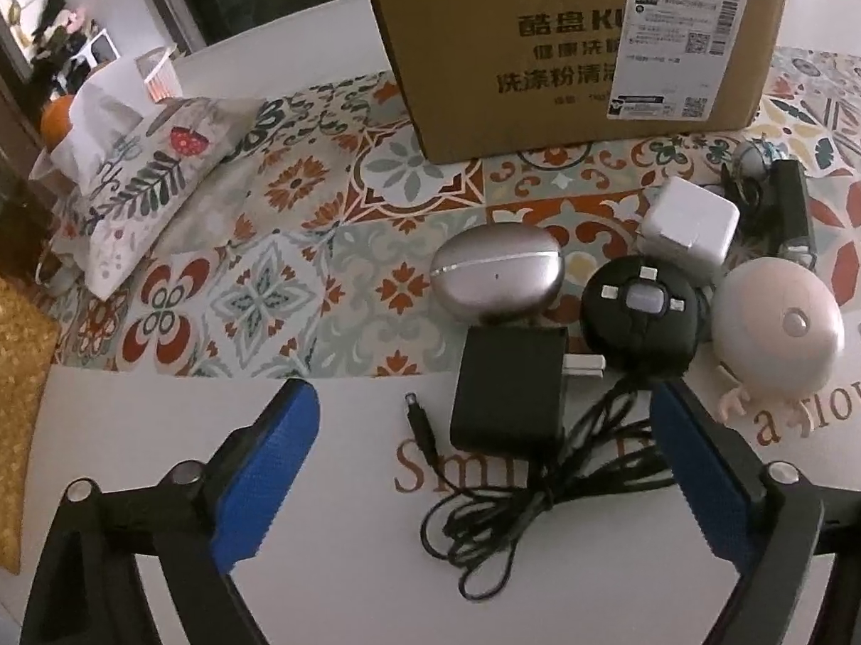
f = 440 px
estimated depth of the floral tissue cover - 278 mm
the matte black charger @ (510,384) width (real) - 41 mm
depth of the matte black charger @ (510,384) - 164 mm
